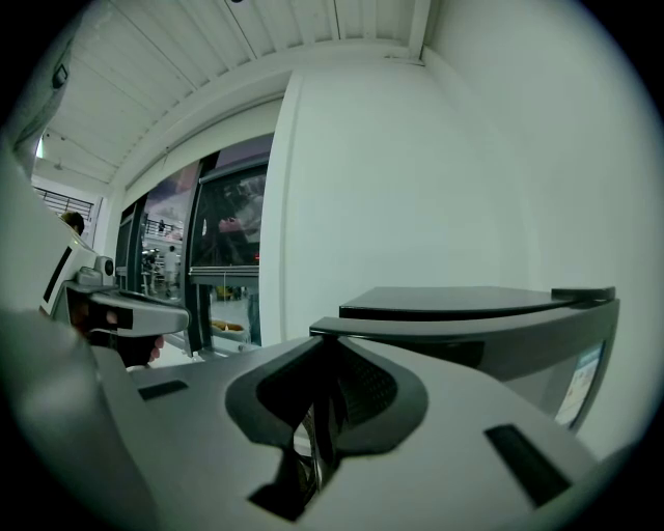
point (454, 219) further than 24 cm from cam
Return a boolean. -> true
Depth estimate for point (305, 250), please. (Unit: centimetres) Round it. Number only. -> 58
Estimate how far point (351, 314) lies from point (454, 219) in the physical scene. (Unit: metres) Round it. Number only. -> 0.59
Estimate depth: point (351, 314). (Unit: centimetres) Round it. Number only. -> 18
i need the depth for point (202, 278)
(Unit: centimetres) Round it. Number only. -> 96
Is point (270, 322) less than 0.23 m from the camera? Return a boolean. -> false
